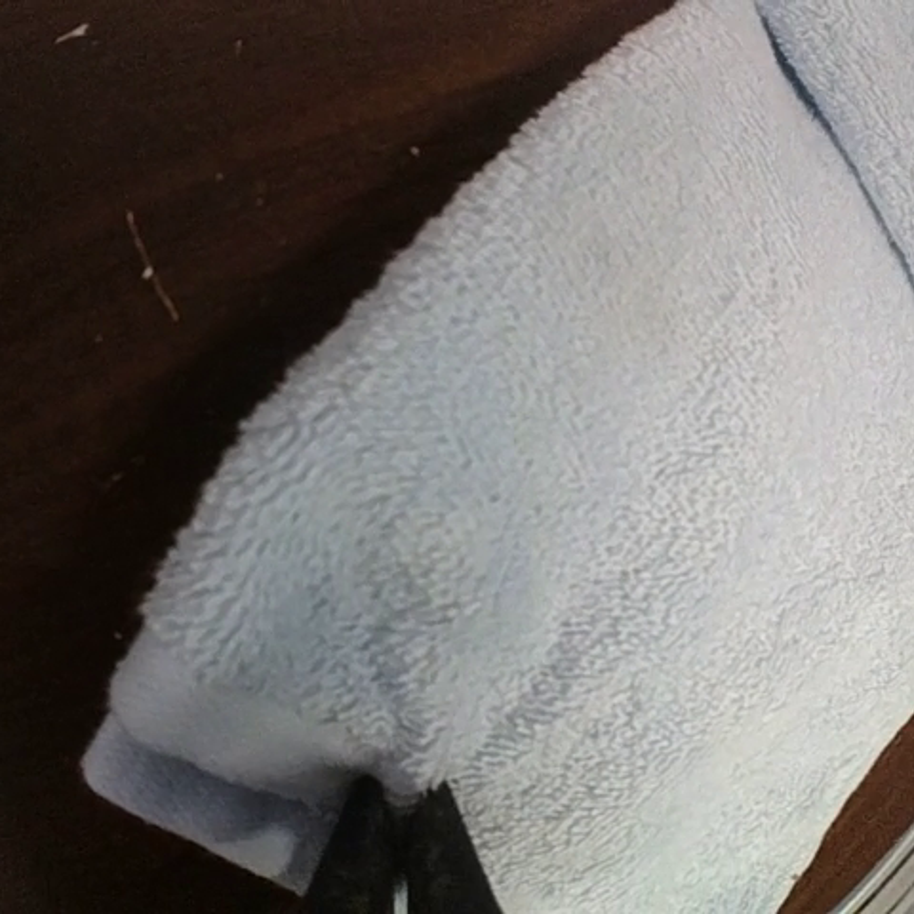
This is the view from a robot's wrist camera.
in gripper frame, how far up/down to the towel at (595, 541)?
4.1 cm up
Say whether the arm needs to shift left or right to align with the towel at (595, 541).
Right
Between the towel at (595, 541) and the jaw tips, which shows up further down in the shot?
The jaw tips
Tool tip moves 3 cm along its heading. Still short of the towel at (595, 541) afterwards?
No
